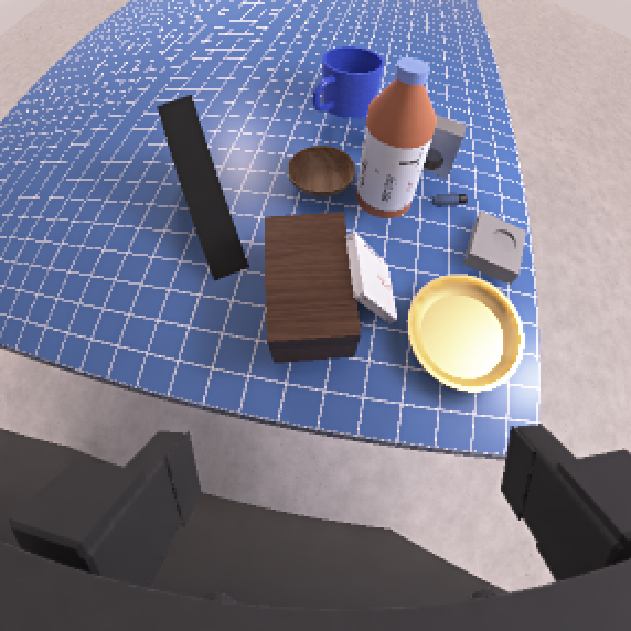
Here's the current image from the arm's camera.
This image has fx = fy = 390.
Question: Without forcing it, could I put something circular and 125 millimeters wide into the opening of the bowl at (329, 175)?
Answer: nope

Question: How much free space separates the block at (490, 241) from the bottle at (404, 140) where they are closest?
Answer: 81 millimeters

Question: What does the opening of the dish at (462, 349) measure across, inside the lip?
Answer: 117 millimeters

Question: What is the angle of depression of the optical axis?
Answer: 66°

